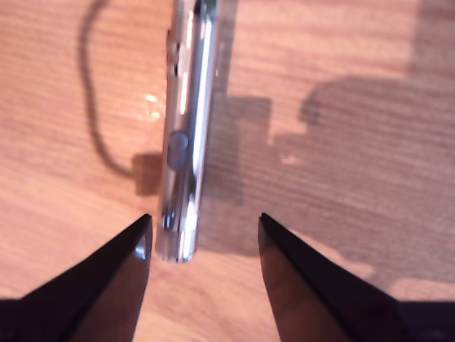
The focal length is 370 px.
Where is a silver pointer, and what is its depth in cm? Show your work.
Position in the image: (190, 113)
Endpoints: (166, 103), (209, 107)
Apparent size = sqrt((209 - 166)^2 + (107 - 103)^2) = 43 px
Actual size ≈ 1.5 cm
Depth = focal length * actual size / apparent size = 370 * 1.5 / 43 = 12.9 cm
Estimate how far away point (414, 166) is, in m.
0.130
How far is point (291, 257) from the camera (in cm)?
9.8
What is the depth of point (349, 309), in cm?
7.1
